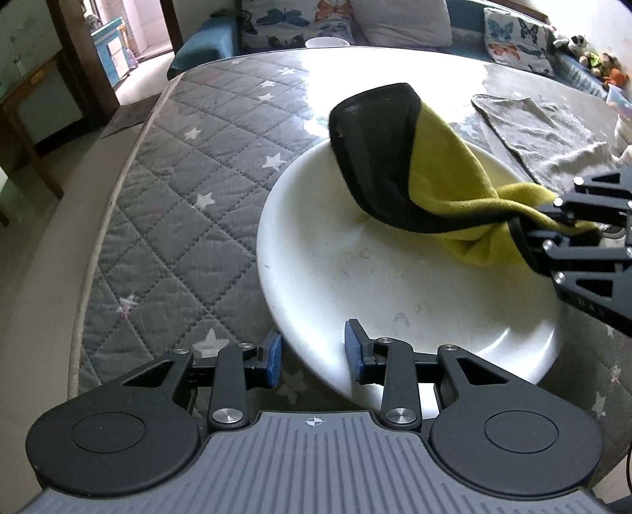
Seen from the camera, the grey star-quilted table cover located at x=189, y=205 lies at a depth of 25.3 centimetres.
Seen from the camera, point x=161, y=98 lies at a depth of 38.7 centimetres.
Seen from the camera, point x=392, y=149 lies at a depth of 18.9 centimetres.
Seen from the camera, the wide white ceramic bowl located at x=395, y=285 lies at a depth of 19.9 centimetres.
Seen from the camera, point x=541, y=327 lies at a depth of 14.1 centimetres.
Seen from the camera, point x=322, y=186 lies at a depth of 21.1 centimetres.
